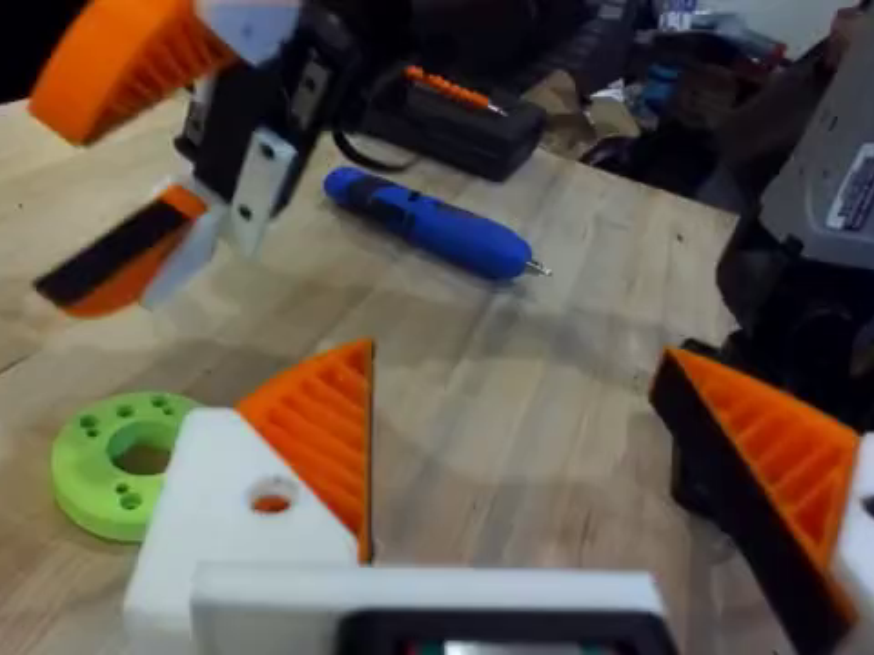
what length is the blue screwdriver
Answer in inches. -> 8.8 inches
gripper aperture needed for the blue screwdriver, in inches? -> 1.6 inches
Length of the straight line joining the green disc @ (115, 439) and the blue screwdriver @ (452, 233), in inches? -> 13.6 inches
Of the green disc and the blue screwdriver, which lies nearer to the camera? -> The green disc
